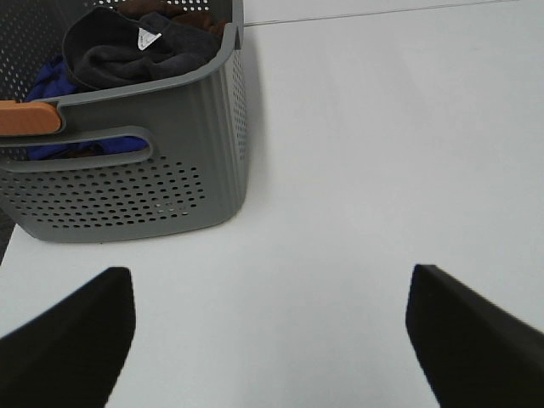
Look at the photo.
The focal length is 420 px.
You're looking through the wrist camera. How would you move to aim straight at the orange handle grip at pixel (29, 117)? left: 0.157 metres and up: 0.015 metres
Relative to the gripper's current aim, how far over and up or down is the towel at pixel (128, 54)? left: 0.148 metres and up: 0.042 metres
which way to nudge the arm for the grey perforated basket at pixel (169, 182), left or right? left
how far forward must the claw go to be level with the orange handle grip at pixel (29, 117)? 0.178 metres
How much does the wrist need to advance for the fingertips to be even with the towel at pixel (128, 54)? 0.376 metres
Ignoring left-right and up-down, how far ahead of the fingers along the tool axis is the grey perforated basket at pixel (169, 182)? 0.246 metres
